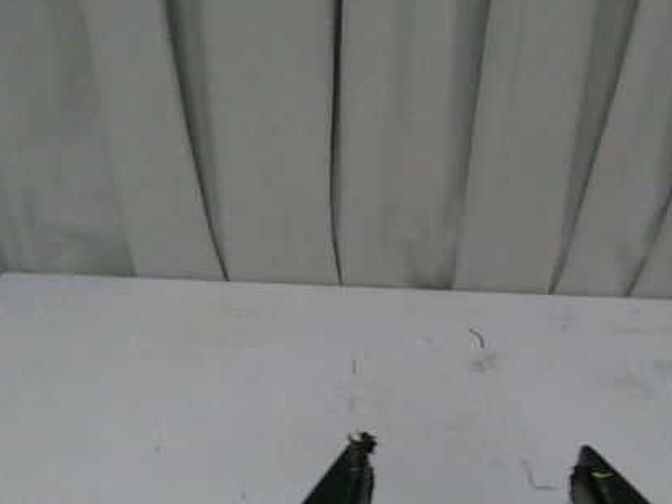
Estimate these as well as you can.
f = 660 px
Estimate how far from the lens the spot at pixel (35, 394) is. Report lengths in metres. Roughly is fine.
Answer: 0.57 metres
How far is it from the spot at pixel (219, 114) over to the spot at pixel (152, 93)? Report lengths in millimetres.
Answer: 57 millimetres
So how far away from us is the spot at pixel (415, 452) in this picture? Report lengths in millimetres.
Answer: 489 millimetres
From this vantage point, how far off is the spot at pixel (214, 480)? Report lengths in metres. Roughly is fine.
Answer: 0.47 metres
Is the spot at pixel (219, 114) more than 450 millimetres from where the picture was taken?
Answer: yes
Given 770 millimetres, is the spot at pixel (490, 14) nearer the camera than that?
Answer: yes
